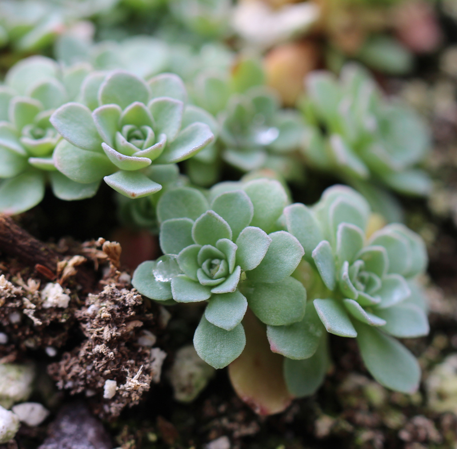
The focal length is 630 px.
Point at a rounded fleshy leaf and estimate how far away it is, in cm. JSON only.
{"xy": [388, 360], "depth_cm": 11.5}
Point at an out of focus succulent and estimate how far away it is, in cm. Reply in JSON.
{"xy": [128, 132], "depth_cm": 11.2}
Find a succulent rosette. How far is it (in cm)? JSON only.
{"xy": [353, 293], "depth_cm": 10.9}
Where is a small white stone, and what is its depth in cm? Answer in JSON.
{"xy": [31, 413], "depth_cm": 11.0}
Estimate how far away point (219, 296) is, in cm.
10.5
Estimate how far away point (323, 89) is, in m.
0.148
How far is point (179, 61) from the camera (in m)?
0.147
